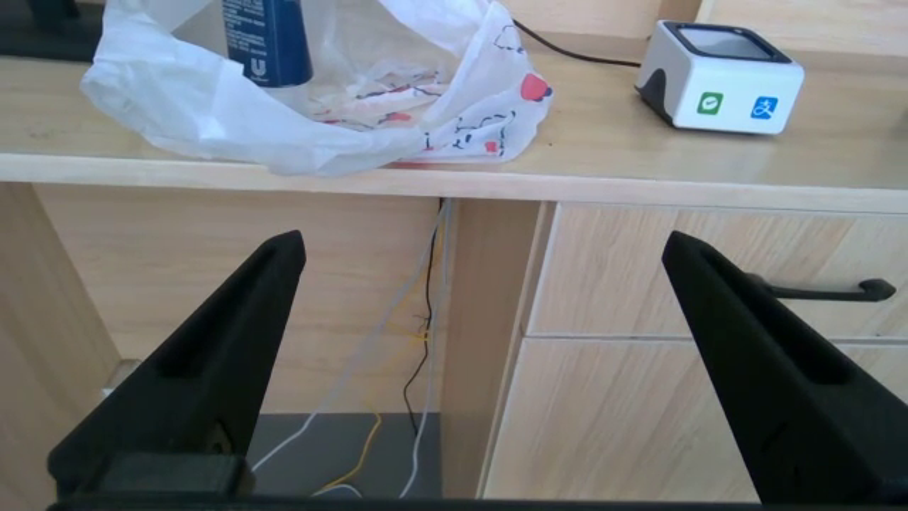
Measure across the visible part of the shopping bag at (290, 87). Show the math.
True size ≈ 29.2 cm
Edges: (81, 87), (551, 87)
Size in pixels = 551 − 81 = 470 px
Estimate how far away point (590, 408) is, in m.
0.469
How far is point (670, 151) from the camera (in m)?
0.355
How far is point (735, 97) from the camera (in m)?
0.375
